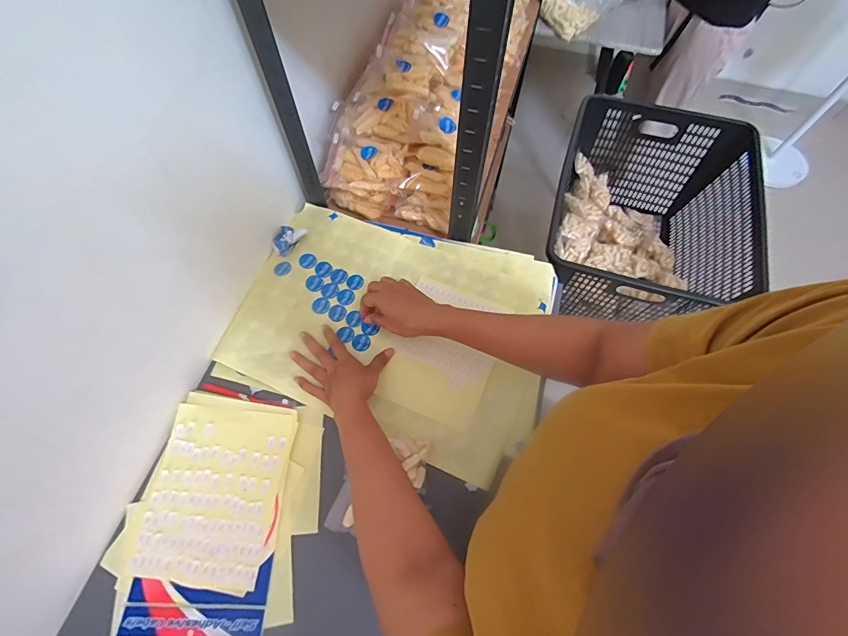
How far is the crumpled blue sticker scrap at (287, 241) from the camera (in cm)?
66.9
